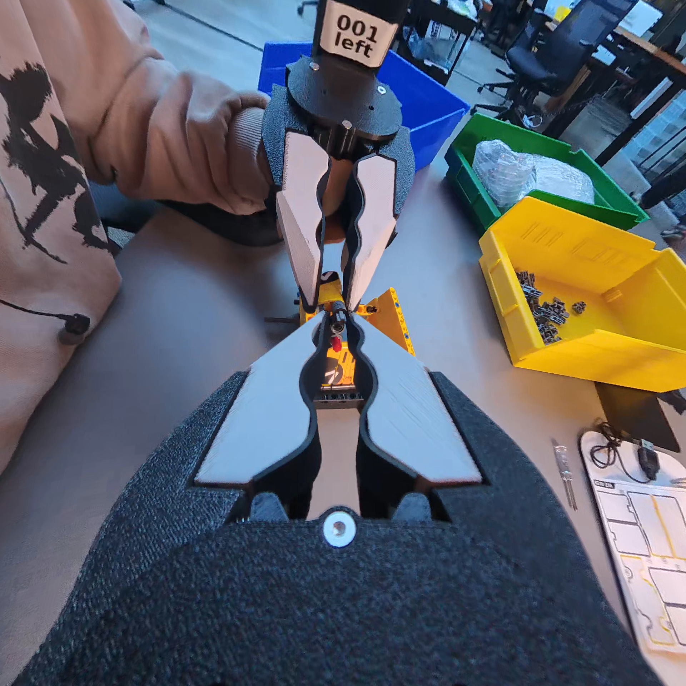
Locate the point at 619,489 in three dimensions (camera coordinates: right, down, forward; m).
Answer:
(0.288, 0.152, 0.300)

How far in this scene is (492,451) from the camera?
7.0 centimetres

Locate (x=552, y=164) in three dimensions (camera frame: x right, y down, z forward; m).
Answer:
(0.382, -0.325, 0.526)

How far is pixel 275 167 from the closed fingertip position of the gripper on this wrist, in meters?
0.09

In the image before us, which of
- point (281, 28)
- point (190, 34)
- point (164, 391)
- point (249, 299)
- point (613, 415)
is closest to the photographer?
point (164, 391)

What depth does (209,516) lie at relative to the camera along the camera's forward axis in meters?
0.06

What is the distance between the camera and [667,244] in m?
3.06

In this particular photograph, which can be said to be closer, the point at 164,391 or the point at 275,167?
the point at 275,167

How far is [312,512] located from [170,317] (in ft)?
0.66

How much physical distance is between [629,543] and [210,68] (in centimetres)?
282.4

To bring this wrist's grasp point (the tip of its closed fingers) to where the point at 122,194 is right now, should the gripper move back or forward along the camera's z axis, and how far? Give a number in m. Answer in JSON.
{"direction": "forward", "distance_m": 0.142}

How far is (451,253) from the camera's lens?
1.441 feet

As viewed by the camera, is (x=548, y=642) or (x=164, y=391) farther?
(x=164, y=391)

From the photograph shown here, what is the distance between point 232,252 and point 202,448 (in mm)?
285

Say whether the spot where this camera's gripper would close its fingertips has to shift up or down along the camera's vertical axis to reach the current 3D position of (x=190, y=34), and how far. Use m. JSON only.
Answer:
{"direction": "up", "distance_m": 2.184}

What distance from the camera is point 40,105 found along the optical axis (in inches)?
7.25

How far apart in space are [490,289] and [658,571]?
12.96 inches

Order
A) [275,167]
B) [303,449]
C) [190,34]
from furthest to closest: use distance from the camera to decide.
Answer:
[190,34]
[275,167]
[303,449]

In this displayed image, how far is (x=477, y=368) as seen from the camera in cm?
33.6

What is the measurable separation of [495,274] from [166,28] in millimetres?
2965

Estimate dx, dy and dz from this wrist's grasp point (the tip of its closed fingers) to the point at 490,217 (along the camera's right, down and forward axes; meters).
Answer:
(0.224, -0.176, 0.284)

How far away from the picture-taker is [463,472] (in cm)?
6.5

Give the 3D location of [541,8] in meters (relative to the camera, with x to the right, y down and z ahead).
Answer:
(1.961, -3.296, 2.838)

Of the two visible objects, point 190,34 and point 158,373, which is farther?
point 190,34

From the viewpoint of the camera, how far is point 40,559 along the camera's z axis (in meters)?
0.16

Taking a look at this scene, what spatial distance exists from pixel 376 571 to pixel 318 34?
249mm

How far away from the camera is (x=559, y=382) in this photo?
0.37 metres
